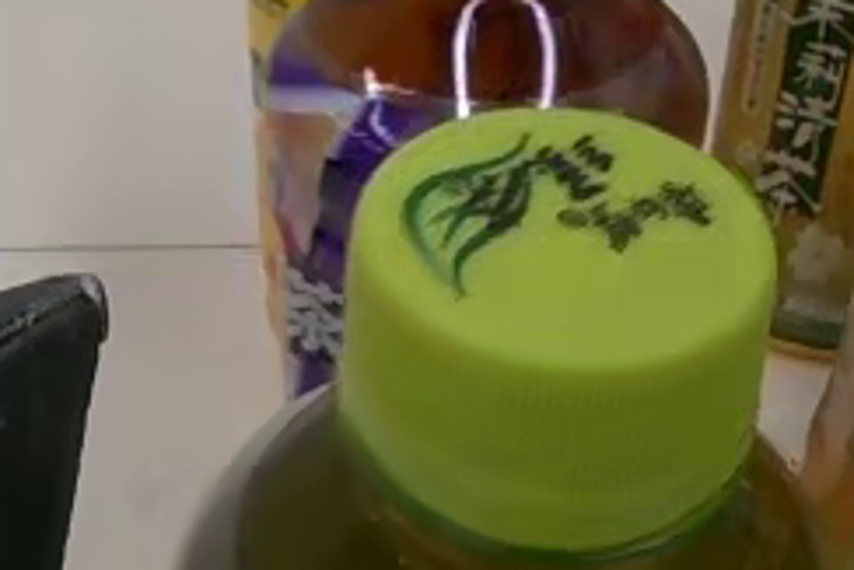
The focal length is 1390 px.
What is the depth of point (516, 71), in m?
0.17
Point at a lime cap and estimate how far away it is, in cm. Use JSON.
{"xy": [561, 271], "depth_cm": 8.9}
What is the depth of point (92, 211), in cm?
34.5
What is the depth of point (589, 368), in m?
0.08
